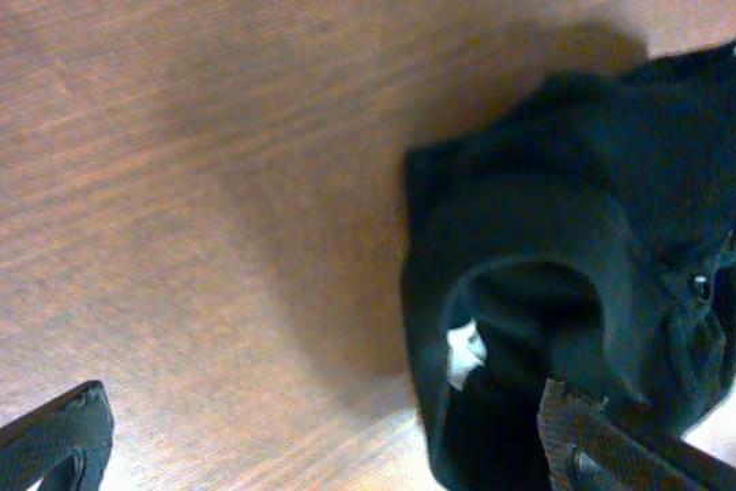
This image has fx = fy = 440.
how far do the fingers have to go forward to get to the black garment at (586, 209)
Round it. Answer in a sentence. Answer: Only counting the approach direction, the black garment at (586, 209) is forward of the fingertip plane by 3 inches.
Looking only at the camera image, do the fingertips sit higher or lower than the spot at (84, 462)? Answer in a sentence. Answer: In the camera image, the fingertips appear higher than the spot at (84, 462).
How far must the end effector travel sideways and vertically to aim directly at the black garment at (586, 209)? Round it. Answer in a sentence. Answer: To face the black garment at (586, 209) head-on, the hand should translate 4 inches to the right and 1 inch up.
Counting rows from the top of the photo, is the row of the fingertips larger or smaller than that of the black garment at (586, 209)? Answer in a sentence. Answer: The row number is larger for the fingertips.
